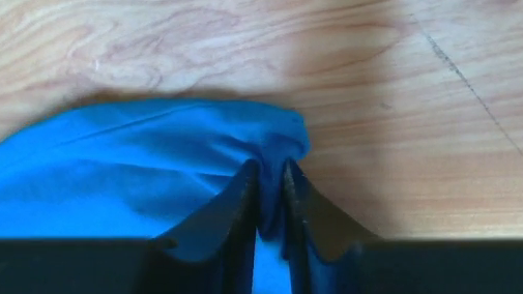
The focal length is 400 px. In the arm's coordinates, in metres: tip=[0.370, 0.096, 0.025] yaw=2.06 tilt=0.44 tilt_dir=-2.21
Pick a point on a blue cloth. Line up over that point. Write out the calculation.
Blue cloth: at (123, 169)
Spot straight below the gripper: (271, 171)
Offset right in the image ~ -0.061 m
Offset up in the image ~ -0.007 m
Image right, in the arm's axes = (cos(yaw), sin(yaw)) = (cos(2.06), sin(2.06)) = (-0.470, 0.883)
Image up, in the arm's axes = (-sin(yaw), cos(yaw)) = (-0.883, -0.470)
Move = offset right * image right + offset up * image up = -0.061 * (-0.470, 0.883) + (-0.007) * (-0.883, -0.470) = (0.035, -0.051) m
Target = tip + move = (0.370, 0.096) + (0.035, -0.051) = (0.405, 0.045) m
Length of the move = sqrt(0.035**2 + (-0.051)**2) = 0.062 m
Lined up before the move (within 0.02 m)? 0.062 >= 0.02, so no
